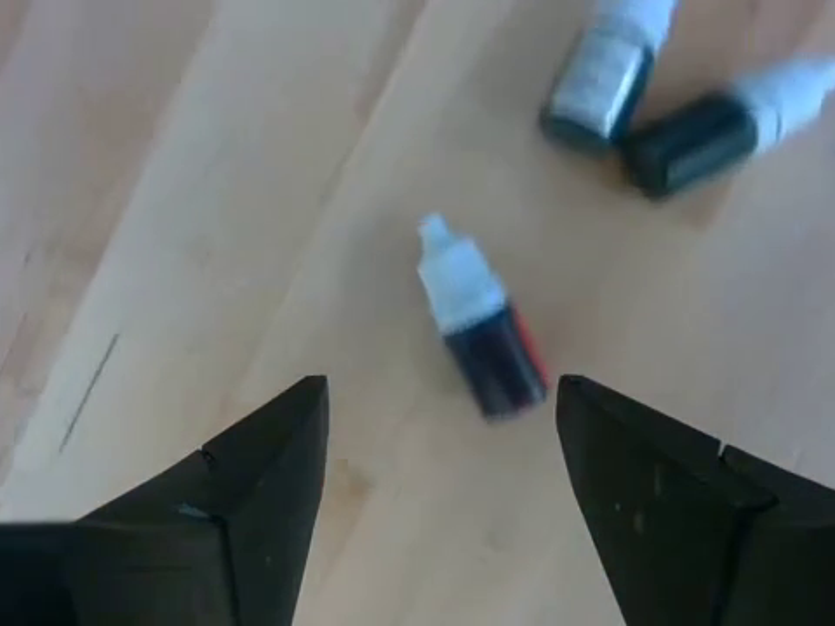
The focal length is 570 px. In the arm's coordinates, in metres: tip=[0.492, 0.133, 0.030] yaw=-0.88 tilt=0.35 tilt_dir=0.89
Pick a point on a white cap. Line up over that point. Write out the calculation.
White cap: pixel (783, 94)
Going straight down, the gripper lands at: (450, 381)
Offset right in the image ≈ 0.072 m
Offset up in the image ≈ 0.066 m
Image right, in the arm's axes = (cos(yaw), sin(yaw)) = (cos(-0.88), sin(-0.88)) = (0.637, -0.771)
Image up, in the arm's axes = (-sin(yaw), cos(yaw)) = (0.771, 0.637)
Move = offset right · image right + offset up · image up = 0.072 · (0.637, -0.771) + 0.066 · (0.771, 0.637) = (0.097, -0.013) m
Target = tip + move = (0.492, 0.133) + (0.097, -0.013) = (0.589, 0.120) m
Distance to move = √(0.097² + (-0.013)²) = 0.098 m
Lined up already (within 0.02 m)? 0.098 ≥ 0.02, so no
